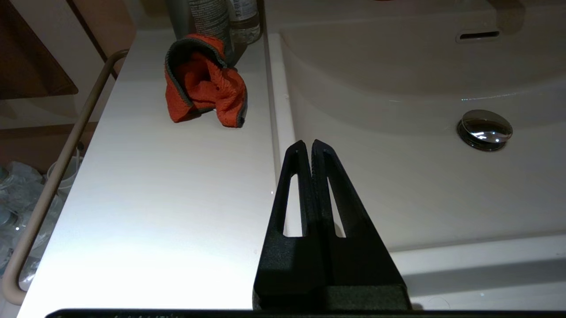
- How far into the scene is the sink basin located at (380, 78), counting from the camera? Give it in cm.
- 45.1cm
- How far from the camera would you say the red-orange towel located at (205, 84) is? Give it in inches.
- 14.3in
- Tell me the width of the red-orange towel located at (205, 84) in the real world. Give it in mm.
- 97mm
